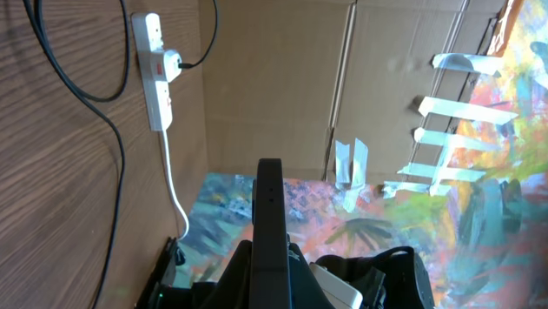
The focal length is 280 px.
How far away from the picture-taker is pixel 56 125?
0.308 meters

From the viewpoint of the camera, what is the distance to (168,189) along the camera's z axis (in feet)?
2.173

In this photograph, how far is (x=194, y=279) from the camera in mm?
1369

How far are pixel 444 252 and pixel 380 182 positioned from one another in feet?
1.662

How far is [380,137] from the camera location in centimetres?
99.2

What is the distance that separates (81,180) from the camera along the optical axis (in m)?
0.354

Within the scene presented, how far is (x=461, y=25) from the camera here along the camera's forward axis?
0.817 m

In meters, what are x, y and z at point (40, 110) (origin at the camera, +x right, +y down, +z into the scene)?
(-0.240, -0.046, 0.286)

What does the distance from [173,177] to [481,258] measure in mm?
1372

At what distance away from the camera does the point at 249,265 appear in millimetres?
75

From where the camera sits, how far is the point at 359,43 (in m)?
0.848

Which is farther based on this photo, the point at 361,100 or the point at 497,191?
the point at 497,191

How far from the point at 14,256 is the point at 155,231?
1.105 ft

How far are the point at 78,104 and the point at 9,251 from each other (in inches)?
6.73

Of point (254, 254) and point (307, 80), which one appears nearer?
point (254, 254)

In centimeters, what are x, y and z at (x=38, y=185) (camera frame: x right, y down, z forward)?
(-24.5, 3.3, 29.0)

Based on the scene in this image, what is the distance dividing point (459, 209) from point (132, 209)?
1.198 meters

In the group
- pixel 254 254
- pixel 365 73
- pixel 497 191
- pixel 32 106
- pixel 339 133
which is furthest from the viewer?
pixel 497 191

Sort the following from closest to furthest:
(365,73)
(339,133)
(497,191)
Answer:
(365,73), (339,133), (497,191)

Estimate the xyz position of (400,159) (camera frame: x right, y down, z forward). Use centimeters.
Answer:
(46.4, 1.9, 103.3)

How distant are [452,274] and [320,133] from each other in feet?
3.180

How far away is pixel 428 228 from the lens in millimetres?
1184

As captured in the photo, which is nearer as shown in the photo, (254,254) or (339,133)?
(254,254)
